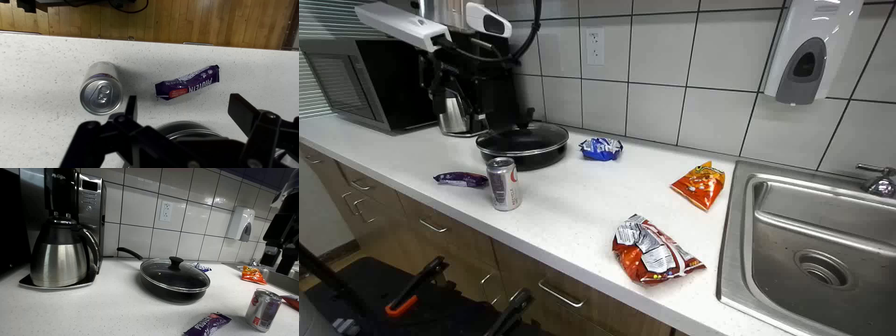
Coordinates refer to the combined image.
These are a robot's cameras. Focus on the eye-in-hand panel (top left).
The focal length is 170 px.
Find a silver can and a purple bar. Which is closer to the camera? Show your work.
Silver can: at (101, 90), depth ≈ 21.8 cm
Purple bar: at (188, 83), depth ≈ 34.2 cm
Depths: 21.8 < 34.2
Answer: silver can
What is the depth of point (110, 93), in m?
0.22
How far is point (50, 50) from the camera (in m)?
0.28
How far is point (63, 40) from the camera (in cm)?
28.2
